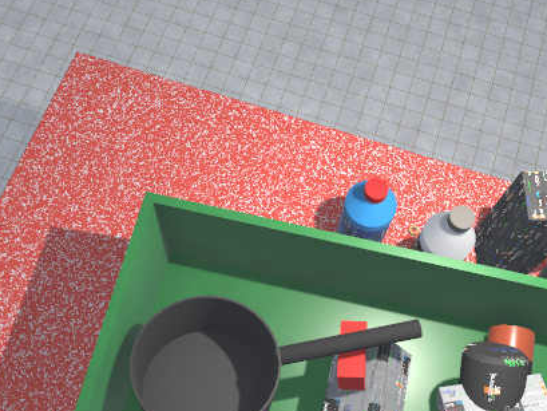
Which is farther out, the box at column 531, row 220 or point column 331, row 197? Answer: Point column 331, row 197.
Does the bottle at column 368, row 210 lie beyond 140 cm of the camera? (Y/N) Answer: N.
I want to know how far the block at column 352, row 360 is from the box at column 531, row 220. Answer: 26.7 cm.
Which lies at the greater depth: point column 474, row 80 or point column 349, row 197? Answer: Point column 474, row 80.
